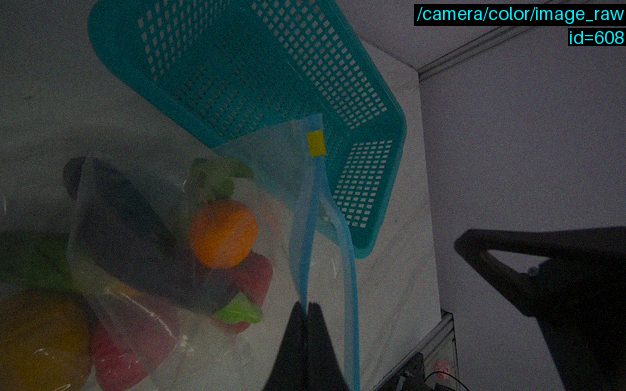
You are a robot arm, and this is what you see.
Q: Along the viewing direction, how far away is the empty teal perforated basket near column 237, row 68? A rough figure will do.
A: 32cm.
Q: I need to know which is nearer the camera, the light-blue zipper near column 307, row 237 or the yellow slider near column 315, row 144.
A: The light-blue zipper.
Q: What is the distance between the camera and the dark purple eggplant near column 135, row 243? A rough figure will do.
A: 18cm.
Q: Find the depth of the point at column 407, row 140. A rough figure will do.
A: 60cm.
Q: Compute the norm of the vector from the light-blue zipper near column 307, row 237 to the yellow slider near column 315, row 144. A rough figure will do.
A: 6cm.
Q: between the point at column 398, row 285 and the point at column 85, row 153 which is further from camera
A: The point at column 398, row 285.
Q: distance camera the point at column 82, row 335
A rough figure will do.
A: 17cm.
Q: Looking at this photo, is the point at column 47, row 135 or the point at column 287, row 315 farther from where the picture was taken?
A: The point at column 287, row 315.
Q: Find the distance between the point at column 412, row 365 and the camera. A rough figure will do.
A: 53cm.
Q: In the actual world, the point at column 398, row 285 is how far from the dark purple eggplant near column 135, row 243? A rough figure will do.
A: 53cm.
